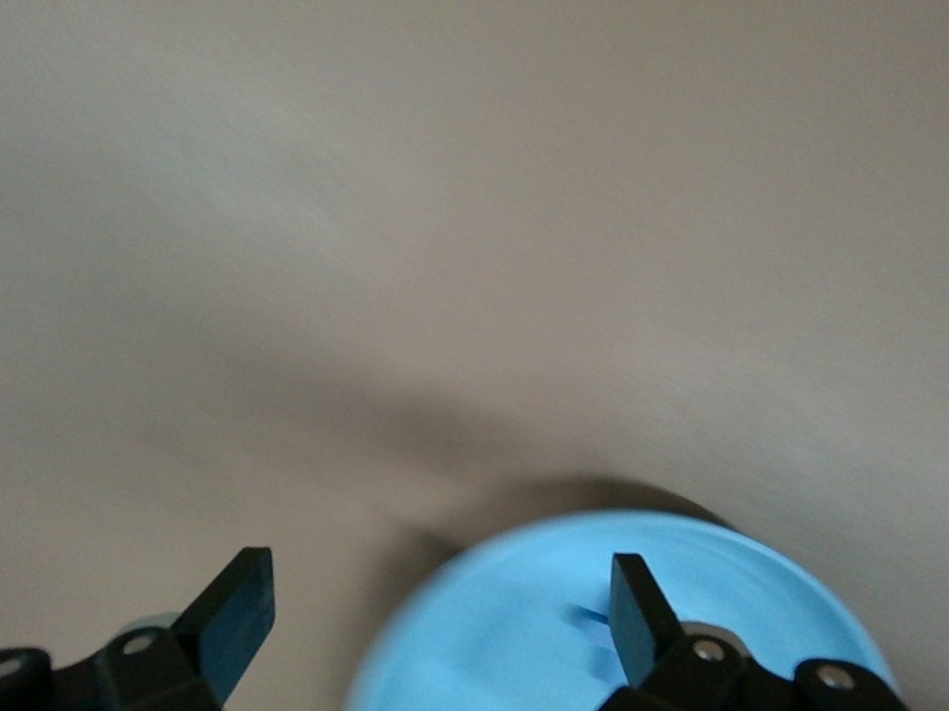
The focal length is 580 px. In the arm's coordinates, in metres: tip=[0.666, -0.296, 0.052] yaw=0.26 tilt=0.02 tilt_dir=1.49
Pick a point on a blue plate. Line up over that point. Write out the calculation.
Blue plate: at (506, 633)
Spot straight below the gripper: (451, 515)
Gap right in the image ≈ 0.020 m
Gap up in the image ≈ -0.043 m
Image right, in the arm's axes = (cos(yaw), sin(yaw)) = (cos(0.26), sin(0.26)) = (0.966, 0.257)
Image up, in the arm's axes = (-sin(yaw), cos(yaw)) = (-0.257, 0.966)
Move = gap right × image right + gap up × image up = 0.020 × (0.966, 0.257) + (-0.043) × (-0.257, 0.966) = (0.030, -0.036) m
Target = tip + move = (0.666, -0.296) + (0.030, -0.036) = (0.696, -0.332) m
Distance to move = √(0.030² + (-0.036)²) = 0.047 m
Lined up already (within 0.02 m)? 0.047 ≥ 0.02, so no
